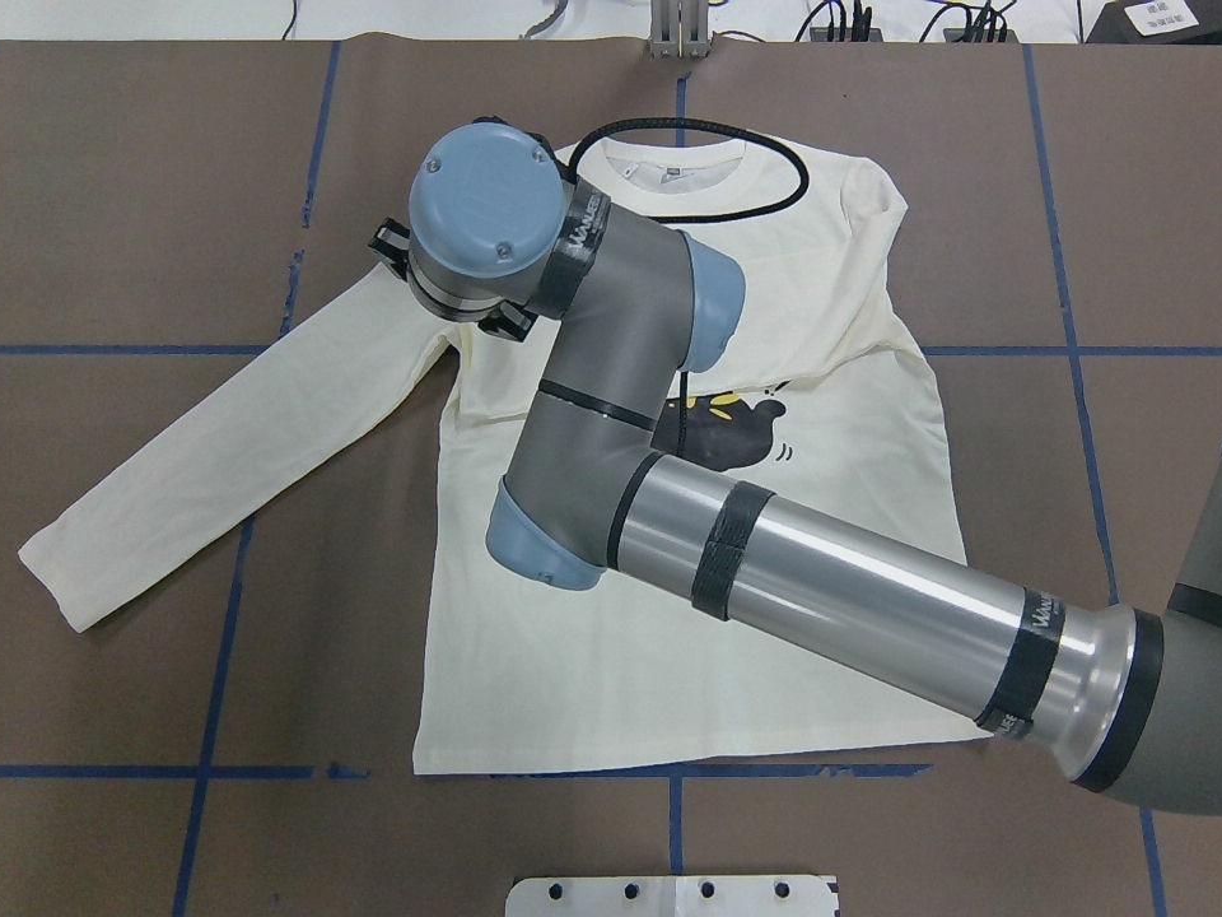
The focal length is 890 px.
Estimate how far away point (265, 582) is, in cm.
81.7
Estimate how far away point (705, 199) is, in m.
0.961
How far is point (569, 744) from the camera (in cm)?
76.3
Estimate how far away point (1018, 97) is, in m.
1.021
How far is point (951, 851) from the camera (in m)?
0.738
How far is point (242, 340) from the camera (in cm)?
89.9
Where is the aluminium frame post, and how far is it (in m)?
(679, 28), 0.989 m
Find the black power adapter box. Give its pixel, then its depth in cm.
(1181, 22), 111.6 cm
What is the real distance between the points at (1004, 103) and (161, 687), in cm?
104.8
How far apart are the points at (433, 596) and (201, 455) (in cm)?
27.3
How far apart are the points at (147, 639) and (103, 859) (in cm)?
17.8
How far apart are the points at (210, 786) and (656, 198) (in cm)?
69.9
